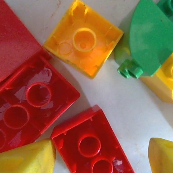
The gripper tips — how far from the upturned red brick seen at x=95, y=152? 0.006 metres
